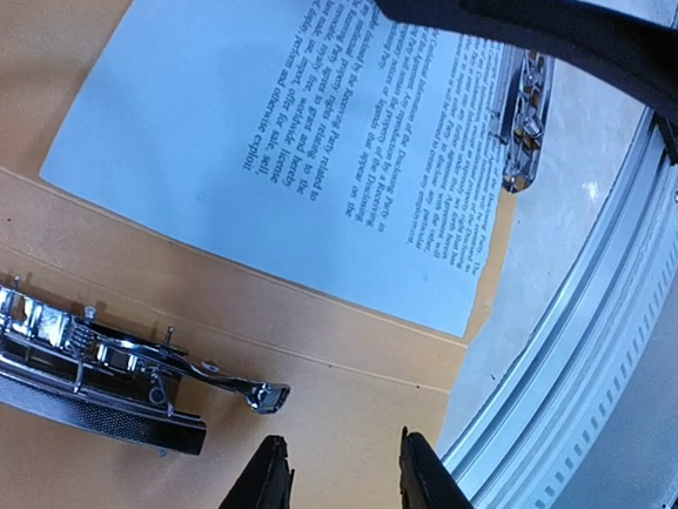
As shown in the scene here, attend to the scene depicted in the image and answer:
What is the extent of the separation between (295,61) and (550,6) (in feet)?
0.28

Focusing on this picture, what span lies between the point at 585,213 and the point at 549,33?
181 mm

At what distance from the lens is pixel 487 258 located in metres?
0.17

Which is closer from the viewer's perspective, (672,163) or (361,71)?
(361,71)

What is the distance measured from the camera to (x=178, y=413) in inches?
4.18

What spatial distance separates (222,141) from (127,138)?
29 millimetres

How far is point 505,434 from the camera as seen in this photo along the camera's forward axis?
7.58 inches

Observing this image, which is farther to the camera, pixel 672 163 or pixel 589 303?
pixel 672 163

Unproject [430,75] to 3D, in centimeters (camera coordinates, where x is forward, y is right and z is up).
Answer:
(14.9, 3.5, 6.9)

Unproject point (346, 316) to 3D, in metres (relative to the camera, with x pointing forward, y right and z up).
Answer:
(0.142, 0.002, -0.021)

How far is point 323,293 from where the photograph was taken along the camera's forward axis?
0.14m

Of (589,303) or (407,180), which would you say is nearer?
(407,180)

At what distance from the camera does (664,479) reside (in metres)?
0.35

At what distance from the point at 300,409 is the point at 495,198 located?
0.12m

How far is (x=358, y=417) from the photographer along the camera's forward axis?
0.15 meters

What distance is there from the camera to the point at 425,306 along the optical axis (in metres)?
0.15

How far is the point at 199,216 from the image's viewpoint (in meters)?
0.12
